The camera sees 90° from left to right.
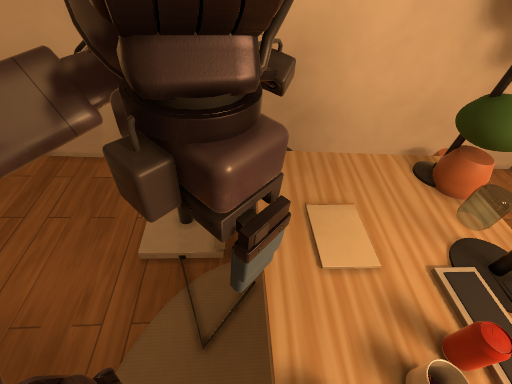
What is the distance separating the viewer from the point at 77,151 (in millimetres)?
1950

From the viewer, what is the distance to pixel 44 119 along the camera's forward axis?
30.5cm

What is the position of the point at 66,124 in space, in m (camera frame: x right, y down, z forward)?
(-0.234, -0.083, 0.318)

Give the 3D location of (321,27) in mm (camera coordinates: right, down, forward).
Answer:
(374, -939, 1471)

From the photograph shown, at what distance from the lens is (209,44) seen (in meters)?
0.104

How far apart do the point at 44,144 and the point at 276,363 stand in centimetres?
53.4

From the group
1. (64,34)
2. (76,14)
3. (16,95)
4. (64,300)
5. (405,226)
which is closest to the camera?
(76,14)

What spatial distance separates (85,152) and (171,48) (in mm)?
2263

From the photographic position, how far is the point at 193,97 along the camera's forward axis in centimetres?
10.9

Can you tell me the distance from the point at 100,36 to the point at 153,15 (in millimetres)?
92

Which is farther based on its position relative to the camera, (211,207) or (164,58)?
(211,207)

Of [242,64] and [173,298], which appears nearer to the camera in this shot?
[242,64]

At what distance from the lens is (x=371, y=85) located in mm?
1736

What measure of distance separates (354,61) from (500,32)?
87.1cm

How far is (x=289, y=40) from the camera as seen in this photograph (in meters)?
1.508

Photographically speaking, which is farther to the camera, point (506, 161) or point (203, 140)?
point (506, 161)

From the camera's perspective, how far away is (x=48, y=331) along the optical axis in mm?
1152

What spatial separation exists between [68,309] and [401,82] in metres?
2.331

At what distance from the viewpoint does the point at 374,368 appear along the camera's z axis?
1.707 ft

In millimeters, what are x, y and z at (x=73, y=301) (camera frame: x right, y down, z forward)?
(-885, 531, 1249)

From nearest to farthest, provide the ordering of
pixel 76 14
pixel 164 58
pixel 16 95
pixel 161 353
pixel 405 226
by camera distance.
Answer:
pixel 164 58 < pixel 76 14 < pixel 16 95 < pixel 405 226 < pixel 161 353

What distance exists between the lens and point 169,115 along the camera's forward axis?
0.347 feet

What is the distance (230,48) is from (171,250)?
144.5 cm
